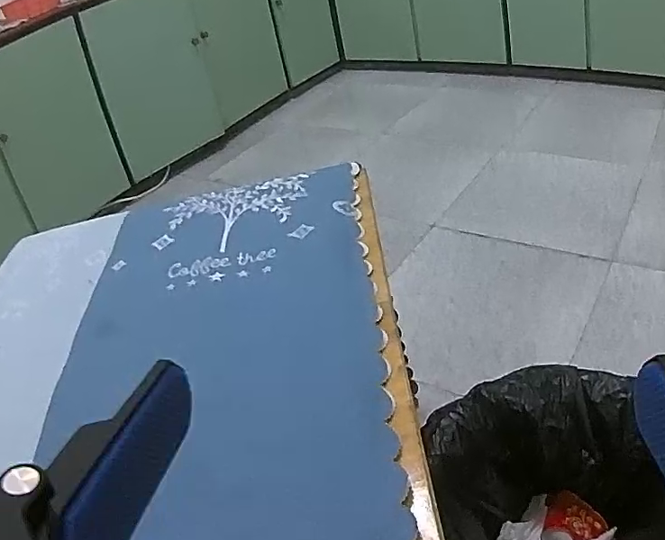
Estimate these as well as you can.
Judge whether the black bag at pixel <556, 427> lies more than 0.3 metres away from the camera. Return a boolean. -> true
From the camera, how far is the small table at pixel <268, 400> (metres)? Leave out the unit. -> 0.444
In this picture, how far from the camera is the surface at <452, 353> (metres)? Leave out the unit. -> 1.110
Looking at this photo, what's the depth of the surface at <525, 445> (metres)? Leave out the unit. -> 0.615
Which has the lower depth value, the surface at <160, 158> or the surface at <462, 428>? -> surface at <462, 428>
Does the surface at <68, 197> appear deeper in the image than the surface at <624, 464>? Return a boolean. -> true
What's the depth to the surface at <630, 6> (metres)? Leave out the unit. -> 1.740
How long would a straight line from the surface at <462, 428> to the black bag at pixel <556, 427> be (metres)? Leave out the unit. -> 0.111
